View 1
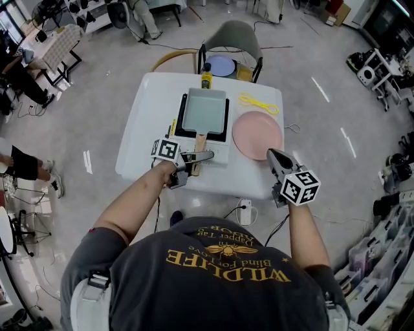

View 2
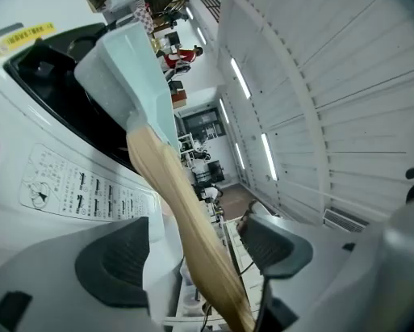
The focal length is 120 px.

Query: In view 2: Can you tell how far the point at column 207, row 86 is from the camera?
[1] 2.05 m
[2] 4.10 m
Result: [2]
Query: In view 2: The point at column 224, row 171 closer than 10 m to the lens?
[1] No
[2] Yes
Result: [2]
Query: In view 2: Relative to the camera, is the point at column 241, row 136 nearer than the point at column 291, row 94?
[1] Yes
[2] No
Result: [2]
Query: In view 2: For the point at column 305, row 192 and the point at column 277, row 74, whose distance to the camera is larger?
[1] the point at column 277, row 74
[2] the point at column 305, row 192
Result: [2]
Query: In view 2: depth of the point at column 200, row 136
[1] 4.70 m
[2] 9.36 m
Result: [1]
